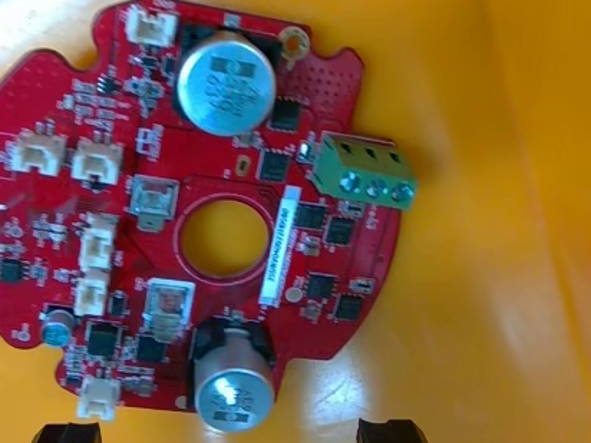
Determine whether the green block is narrower than 4 centimetres. (yes/no)
Answer: yes
How far is it from the green block at (363, 169) over to the silver can at (237, 392) (centimeters)?
Answer: 5.1 centimetres
How far off is the green block from whoever took this picture (centimeters)?
Answer: 10.1 centimetres
What's the distance from my viewpoint to the round red circuit board (centimeters)?
Answer: 11.2 centimetres
How far is the silver can from me, looking through this camera (centimeters)?
Answer: 11.2 centimetres
